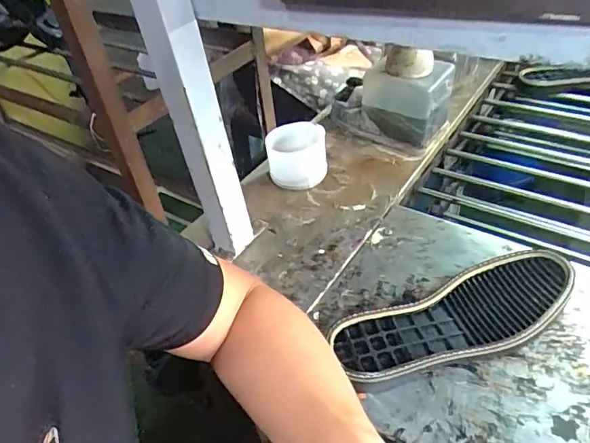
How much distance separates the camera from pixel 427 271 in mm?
559

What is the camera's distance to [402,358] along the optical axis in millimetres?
460

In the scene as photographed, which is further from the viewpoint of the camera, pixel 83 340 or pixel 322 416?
pixel 322 416

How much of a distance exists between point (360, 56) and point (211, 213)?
34.94 inches

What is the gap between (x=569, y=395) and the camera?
0.430 metres

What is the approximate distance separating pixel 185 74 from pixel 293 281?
0.870 ft

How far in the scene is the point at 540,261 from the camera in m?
0.527

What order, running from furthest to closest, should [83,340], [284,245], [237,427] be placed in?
1. [284,245]
2. [237,427]
3. [83,340]

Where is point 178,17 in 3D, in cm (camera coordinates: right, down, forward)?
(-10.8, -18.8, 42.4)

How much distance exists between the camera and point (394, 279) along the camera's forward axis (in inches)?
21.77

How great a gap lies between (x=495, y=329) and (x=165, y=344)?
1.120ft

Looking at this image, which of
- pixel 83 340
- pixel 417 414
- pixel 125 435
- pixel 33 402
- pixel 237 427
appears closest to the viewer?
pixel 33 402

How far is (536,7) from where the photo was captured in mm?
281

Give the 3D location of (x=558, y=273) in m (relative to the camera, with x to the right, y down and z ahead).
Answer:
(0.292, 0.058, 0.509)

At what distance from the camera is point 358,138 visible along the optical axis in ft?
2.629

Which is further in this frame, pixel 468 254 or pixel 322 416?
pixel 468 254

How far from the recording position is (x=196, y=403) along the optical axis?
1.825 feet

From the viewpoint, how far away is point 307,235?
2.056 ft

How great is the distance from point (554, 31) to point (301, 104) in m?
0.993

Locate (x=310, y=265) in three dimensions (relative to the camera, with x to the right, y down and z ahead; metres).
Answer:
(0.020, 0.056, 0.583)

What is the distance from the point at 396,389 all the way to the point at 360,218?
26.0 cm

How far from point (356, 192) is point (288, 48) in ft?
1.988
